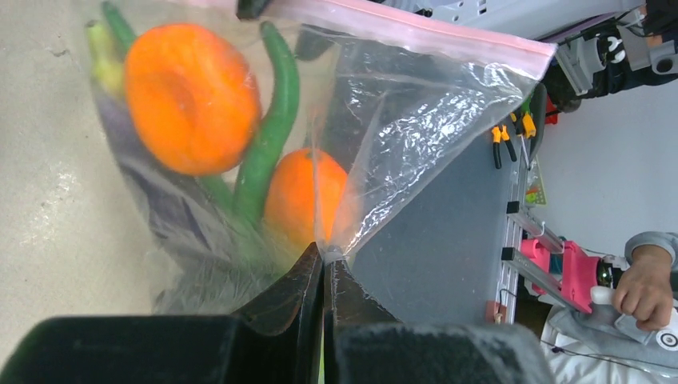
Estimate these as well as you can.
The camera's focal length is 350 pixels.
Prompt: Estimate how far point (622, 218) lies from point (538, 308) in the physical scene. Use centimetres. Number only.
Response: 100.0

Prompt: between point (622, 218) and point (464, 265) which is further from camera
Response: point (622, 218)

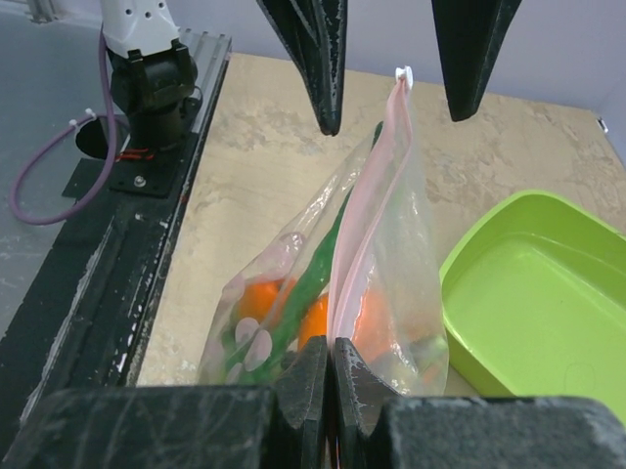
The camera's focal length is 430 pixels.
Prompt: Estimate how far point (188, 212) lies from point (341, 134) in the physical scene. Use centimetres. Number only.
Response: 27.1

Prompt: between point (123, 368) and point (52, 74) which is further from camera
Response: point (52, 74)

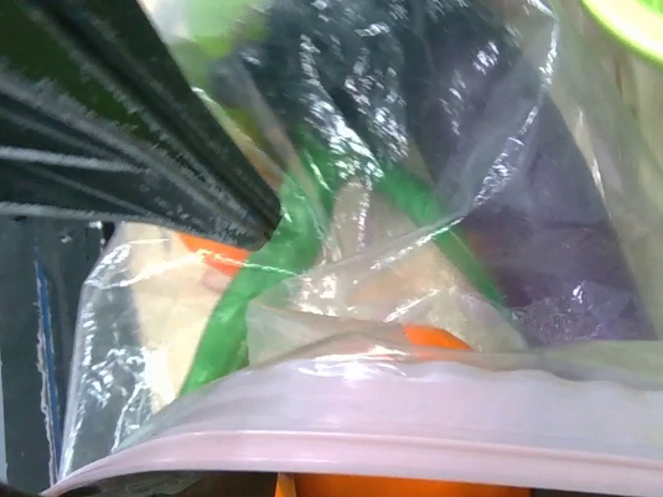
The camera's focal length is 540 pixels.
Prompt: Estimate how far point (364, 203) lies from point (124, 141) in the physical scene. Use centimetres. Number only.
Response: 11.2

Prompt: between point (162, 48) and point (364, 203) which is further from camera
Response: point (364, 203)

